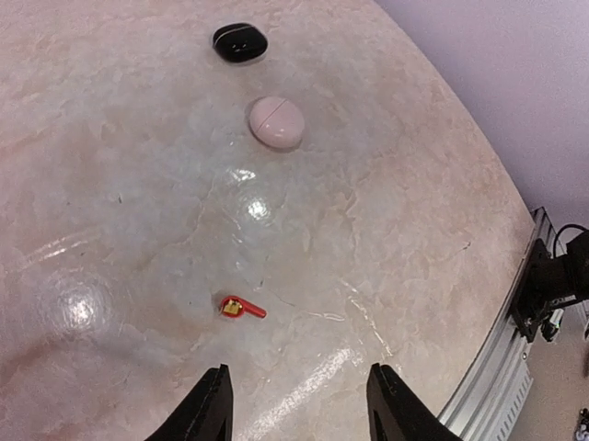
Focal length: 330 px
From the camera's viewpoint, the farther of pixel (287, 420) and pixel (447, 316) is pixel (447, 316).
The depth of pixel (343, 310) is 24.4 centimetres.
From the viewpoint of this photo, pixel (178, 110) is 24.3 centimetres away.
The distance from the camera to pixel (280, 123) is 26.1 centimetres.
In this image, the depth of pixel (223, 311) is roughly 19.9 centimetres.
